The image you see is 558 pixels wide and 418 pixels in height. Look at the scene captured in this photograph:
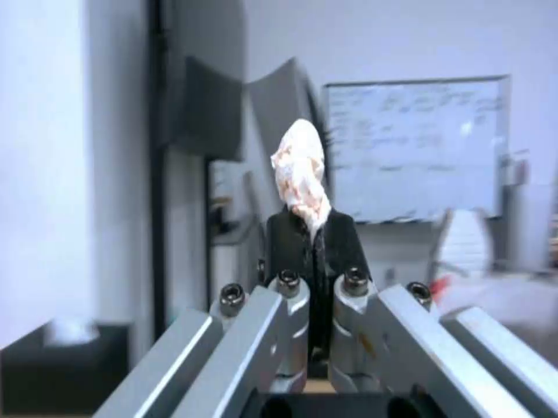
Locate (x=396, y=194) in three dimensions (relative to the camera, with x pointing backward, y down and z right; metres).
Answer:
(-2.744, -0.096, 1.134)

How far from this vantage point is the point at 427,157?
274.5 cm

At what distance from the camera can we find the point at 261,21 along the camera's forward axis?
2.69m

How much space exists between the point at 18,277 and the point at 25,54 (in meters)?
0.38

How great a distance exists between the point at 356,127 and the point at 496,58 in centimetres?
141.5

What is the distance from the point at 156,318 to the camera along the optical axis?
0.78m

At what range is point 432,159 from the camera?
2748 mm

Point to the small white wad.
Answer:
(301,170)

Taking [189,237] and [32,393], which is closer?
[32,393]

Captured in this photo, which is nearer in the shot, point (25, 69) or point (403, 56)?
point (25, 69)

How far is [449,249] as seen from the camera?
220.7 centimetres

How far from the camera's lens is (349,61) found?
8.908 feet

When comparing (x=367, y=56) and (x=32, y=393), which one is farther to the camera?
(x=367, y=56)

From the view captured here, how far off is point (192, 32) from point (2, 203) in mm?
538

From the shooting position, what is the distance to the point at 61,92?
617 millimetres

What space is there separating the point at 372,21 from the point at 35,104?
2.75m

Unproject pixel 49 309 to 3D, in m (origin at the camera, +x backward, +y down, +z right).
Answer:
(-0.642, 0.176, -0.531)

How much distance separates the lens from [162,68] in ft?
2.29
